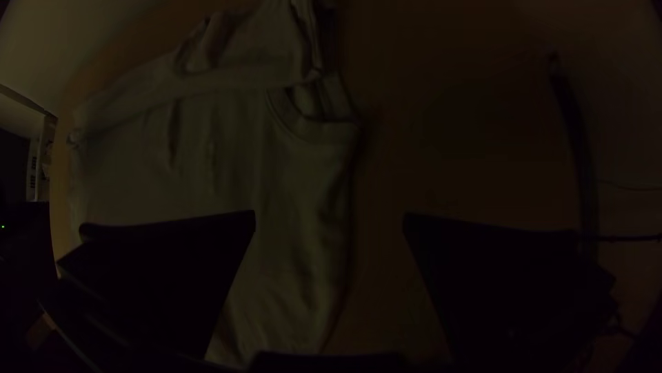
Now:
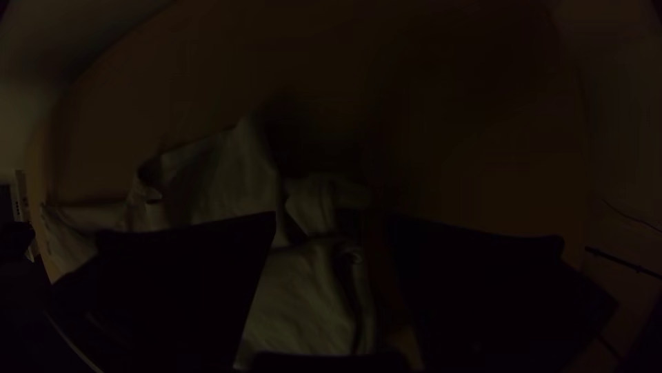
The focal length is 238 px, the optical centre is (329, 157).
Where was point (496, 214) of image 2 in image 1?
[428, 32]
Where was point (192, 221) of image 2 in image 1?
[236, 33]
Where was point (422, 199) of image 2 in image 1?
[371, 18]
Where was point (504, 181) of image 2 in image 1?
[429, 17]
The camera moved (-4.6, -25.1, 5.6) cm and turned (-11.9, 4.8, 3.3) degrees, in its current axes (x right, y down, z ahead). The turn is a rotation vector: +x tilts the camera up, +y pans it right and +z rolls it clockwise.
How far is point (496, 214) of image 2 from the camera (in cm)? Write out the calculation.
In image 1: (428, 32)
Lens distortion: too large to triangulate
Depth ≈ 15.5 cm
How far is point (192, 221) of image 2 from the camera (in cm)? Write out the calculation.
In image 1: (236, 33)
Lens distortion: too large to triangulate
Depth ≈ 15.6 cm
